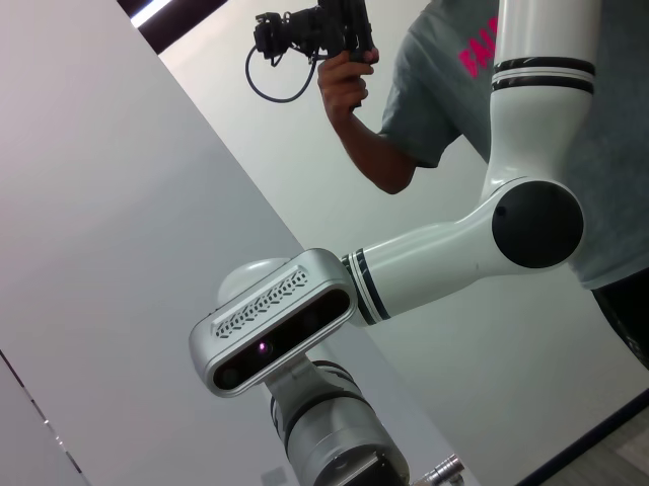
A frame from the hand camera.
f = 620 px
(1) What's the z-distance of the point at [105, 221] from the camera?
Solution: 86.8 centimeters.
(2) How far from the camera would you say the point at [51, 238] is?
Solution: 87.7 centimeters.
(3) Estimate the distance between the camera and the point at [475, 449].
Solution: 236.9 centimeters.
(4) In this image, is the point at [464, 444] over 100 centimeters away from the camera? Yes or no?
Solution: Yes.
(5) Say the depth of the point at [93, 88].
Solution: 88.8 centimeters.
